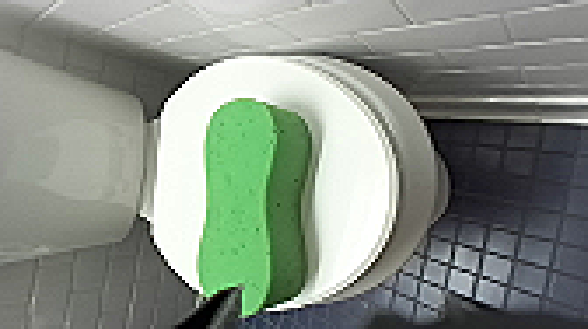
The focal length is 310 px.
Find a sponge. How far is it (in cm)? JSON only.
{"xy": [253, 257], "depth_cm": 30.8}
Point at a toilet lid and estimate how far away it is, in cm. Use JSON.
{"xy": [351, 201], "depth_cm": 31.2}
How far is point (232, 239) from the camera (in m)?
0.328
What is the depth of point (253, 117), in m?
0.324
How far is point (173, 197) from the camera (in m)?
0.523
